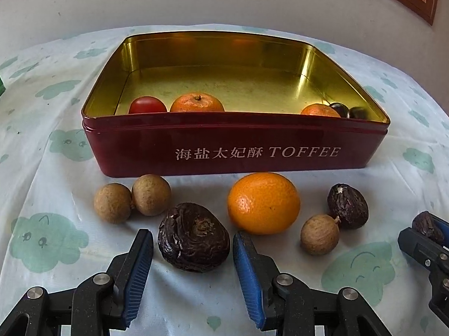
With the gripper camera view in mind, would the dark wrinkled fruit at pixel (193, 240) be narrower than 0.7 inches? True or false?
false

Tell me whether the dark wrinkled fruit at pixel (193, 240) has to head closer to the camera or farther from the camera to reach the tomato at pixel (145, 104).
farther

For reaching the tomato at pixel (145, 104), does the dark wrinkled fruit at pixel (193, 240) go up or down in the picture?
up

